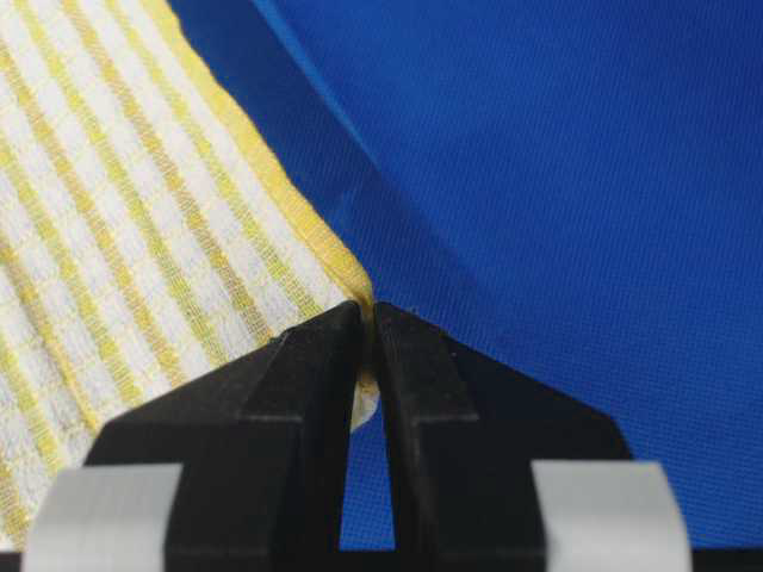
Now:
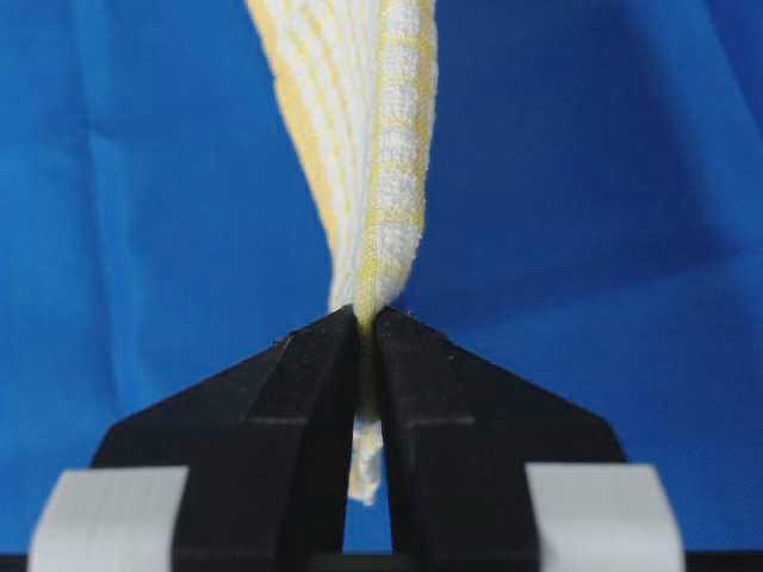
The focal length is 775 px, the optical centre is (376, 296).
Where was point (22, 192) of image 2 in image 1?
out of view
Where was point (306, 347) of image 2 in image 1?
on the gripper
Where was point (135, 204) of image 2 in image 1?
out of view
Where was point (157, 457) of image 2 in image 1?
on the gripper
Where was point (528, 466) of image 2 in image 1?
on the gripper
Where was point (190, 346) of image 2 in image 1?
out of view
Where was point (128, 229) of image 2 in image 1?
out of view
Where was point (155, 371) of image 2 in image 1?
out of view
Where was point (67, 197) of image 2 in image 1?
out of view
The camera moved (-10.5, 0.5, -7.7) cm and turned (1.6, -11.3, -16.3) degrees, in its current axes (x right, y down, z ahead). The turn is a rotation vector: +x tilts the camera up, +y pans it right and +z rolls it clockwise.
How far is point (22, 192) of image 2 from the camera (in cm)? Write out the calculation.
In image 1: out of view, so can't triangulate
Estimated depth ≈ 33.6 cm
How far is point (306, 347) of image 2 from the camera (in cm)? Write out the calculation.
In image 1: it moves with the camera, so can't triangulate
Estimated depth ≈ 12.0 cm
